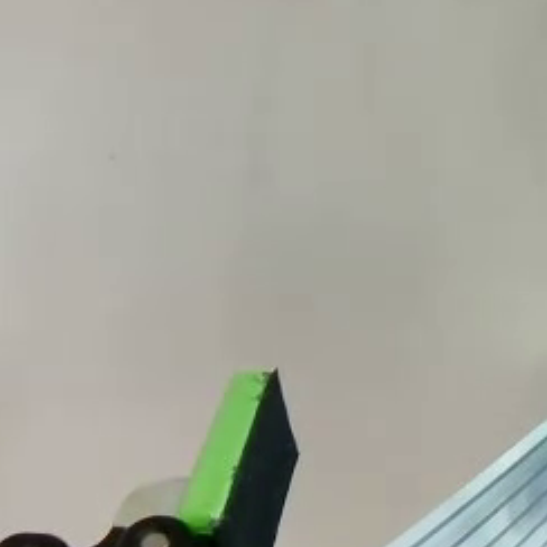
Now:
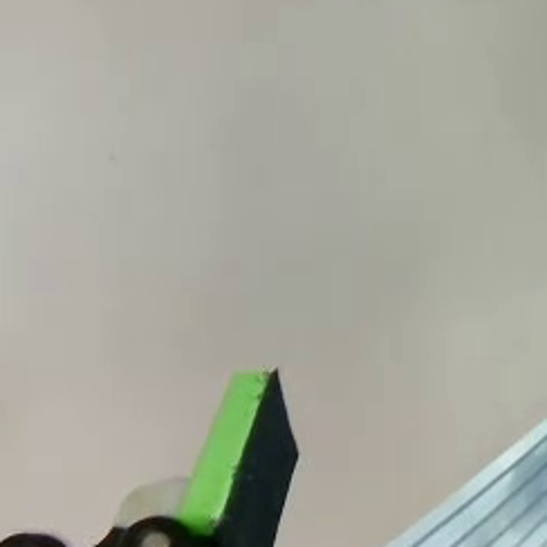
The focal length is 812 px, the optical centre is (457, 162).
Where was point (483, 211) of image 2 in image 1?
[484, 211]
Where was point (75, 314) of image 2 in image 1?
[73, 316]
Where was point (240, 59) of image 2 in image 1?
[240, 59]
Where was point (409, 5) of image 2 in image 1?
[410, 5]
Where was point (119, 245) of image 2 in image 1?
[118, 246]
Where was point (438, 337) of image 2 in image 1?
[439, 338]
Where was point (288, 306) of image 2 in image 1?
[288, 306]
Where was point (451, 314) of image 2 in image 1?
[452, 315]
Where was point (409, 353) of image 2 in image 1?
[409, 353]
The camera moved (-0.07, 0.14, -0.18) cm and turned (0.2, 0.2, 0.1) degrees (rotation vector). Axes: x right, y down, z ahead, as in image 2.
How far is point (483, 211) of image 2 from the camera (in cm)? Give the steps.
In image 1: (484, 211)
Lens distortion: small
Corrected for the turn = (484, 211) rotated by (-0.2, -0.2, -0.1) degrees = (481, 214)
Parallax in y = 214 - 211 = 3 px, too small to triangulate
Estimated depth ≈ 51.2 cm
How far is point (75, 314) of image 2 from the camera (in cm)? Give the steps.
In image 1: (73, 316)
Lens distortion: too large to triangulate
Estimated depth ≈ 27.8 cm
